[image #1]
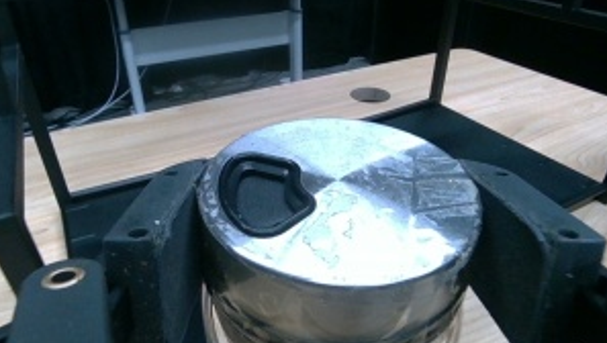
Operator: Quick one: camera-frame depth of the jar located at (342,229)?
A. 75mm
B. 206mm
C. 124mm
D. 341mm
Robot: A
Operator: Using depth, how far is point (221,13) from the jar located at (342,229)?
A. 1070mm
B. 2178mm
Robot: B
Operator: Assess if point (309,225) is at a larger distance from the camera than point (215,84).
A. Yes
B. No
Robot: B
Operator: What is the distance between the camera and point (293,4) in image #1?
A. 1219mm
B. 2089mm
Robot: B
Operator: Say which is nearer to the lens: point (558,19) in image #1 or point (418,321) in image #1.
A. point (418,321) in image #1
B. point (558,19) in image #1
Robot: A
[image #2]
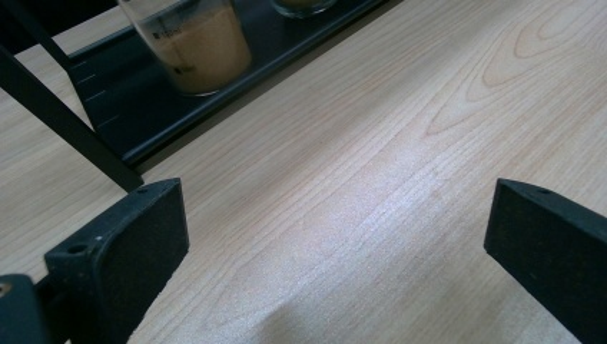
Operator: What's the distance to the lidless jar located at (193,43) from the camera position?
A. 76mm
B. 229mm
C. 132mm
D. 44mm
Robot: B
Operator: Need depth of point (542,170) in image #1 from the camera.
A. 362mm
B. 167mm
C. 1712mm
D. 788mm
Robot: A
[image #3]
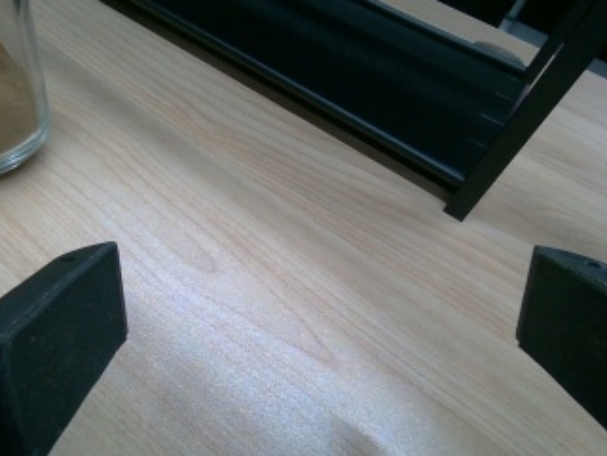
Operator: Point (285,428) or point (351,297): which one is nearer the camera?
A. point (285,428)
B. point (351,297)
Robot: A
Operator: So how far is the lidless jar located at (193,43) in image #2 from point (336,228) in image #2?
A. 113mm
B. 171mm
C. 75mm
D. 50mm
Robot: B
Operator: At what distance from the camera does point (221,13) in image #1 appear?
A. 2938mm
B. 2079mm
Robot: B
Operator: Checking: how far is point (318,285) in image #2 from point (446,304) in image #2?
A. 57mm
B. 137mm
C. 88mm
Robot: A
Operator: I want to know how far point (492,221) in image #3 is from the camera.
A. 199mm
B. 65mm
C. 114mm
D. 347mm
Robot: A
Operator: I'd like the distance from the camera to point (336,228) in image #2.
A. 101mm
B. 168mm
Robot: B
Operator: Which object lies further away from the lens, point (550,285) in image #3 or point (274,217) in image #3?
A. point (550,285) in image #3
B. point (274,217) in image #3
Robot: B
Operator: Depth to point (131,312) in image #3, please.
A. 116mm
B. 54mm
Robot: A
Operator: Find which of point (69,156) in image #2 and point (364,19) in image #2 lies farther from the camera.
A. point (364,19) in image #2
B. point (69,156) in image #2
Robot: A
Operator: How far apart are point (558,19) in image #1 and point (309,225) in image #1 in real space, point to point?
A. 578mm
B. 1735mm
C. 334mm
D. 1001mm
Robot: C
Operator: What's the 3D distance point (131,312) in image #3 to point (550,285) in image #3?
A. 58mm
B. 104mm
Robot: B
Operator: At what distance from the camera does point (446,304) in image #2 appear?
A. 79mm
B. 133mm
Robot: B
